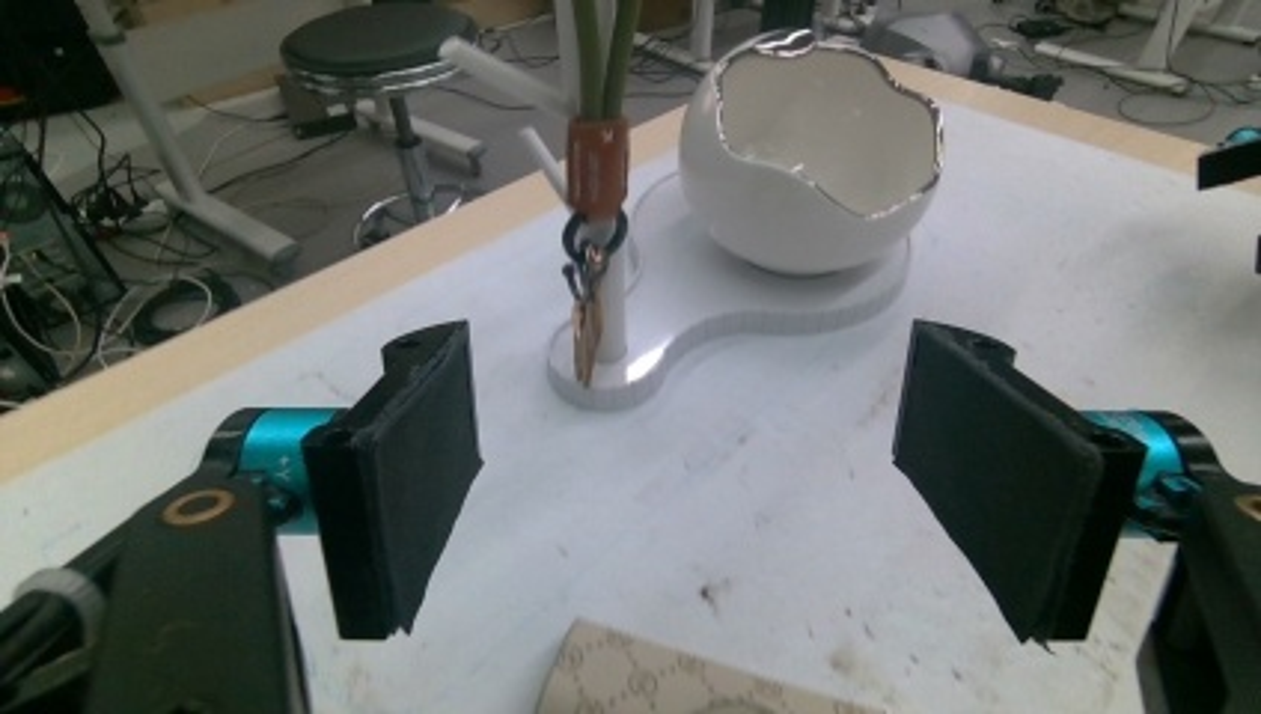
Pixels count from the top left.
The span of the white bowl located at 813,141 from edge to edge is 12.4 cm.
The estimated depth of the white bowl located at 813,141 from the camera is 37.6 cm.
